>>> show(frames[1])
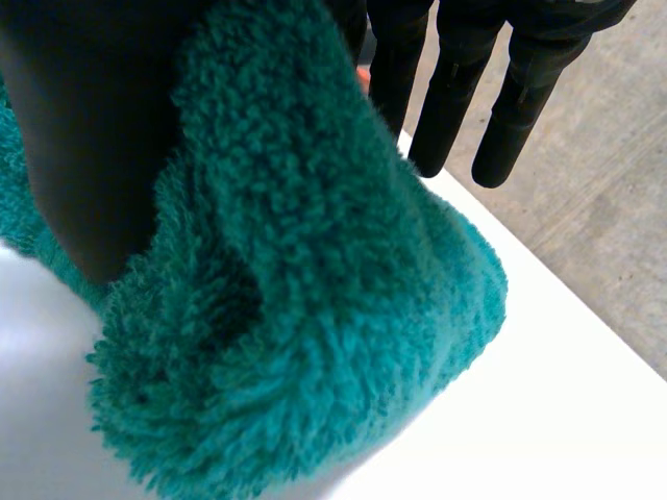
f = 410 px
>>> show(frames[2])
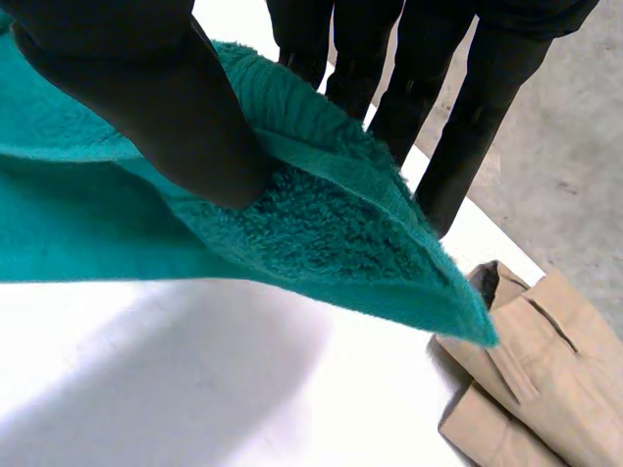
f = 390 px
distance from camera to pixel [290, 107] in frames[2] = 9.3 cm
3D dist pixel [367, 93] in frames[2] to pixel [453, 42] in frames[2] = 3.3 cm
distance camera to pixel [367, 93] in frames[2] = 13.7 cm
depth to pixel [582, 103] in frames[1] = 59.1 cm
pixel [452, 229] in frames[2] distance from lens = 50.1 cm
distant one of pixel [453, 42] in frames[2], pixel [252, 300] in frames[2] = pixel [252, 300] in frames[2]
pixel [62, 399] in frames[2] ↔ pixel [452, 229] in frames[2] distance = 45.4 cm
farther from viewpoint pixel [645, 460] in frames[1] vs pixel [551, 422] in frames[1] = pixel [645, 460] in frames[1]
